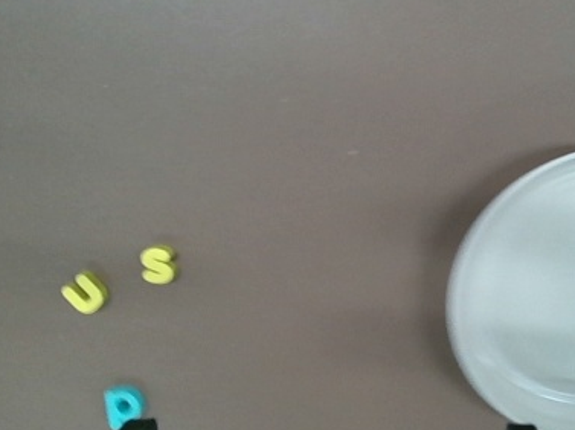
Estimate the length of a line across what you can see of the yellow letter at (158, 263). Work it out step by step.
Physical size: about 2.6 cm
Edge pixels: (158, 246), (158, 284)
Size in the image = 284 - 246 = 38 px
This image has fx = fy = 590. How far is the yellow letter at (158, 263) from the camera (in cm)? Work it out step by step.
Depth = focal length * physical size / size in the image = 590 * 2.6 / 38 = 40.4 cm
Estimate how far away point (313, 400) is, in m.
0.418
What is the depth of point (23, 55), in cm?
36.5
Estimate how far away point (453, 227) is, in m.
0.380
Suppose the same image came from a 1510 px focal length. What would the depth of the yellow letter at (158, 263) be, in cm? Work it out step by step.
Depth = focal length * physical size / size in the image = 1510 * 2.6 / 38 = 103.3 cm
